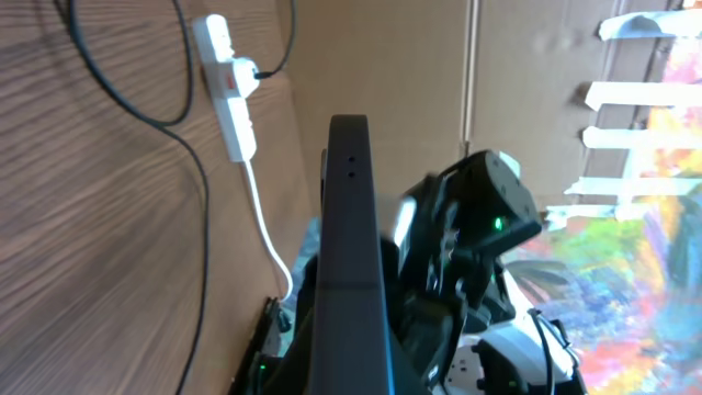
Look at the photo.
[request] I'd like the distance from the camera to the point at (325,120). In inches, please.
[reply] 36.6 in
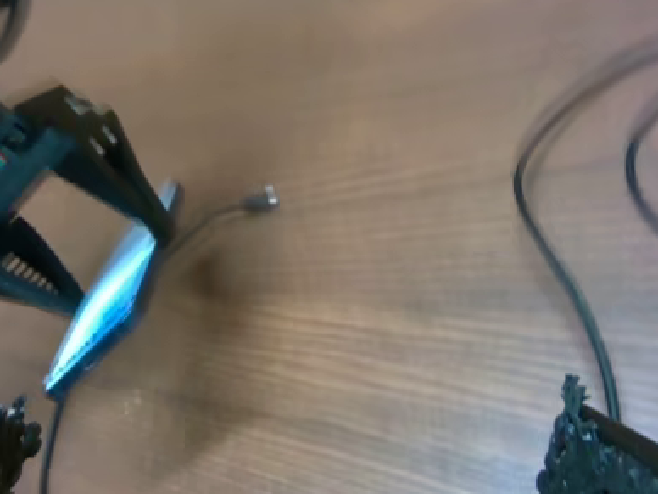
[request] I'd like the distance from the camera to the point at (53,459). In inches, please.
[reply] 15.1 in
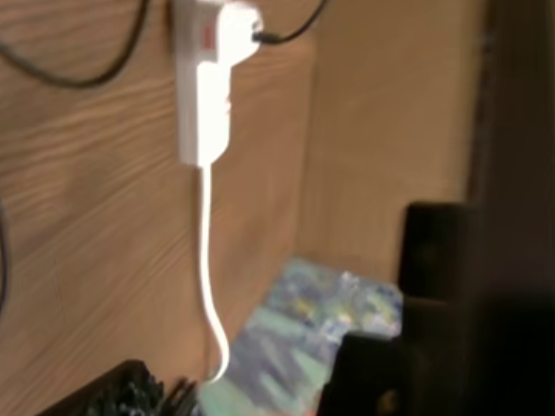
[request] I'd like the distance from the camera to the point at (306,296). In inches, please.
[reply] 40.8 in
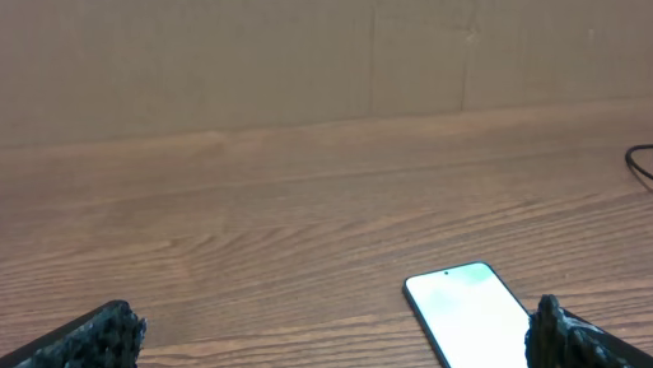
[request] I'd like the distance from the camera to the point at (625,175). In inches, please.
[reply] 18.2 in
